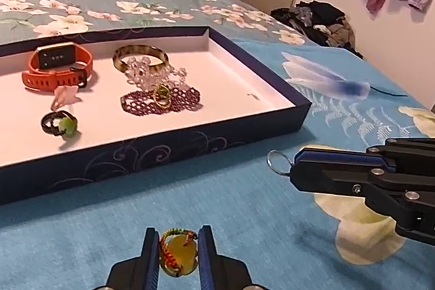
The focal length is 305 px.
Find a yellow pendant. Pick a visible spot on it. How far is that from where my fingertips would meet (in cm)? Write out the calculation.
Where the fingertips would meet: at (176, 238), depth ≈ 13.1 cm
Yellow pendant: at (177, 253), depth ≈ 11.8 cm
Ahead = object depth - fingertip depth = 11.8 - 13.1 = -1.3 cm
Right of the fingertips ≈ 0.0 cm
Down from the fingertips ≈ 0.3 cm
Straight-line distance = sqrt(ahead^2 + right^2 + down^2) = sqrt((-1.3)^2 + 0.0^2 + 0.3^2) = 1.3 cm
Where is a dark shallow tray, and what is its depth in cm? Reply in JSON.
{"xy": [124, 157], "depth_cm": 19.0}
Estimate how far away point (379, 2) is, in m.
1.218
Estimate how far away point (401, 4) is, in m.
1.111
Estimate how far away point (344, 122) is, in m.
0.307
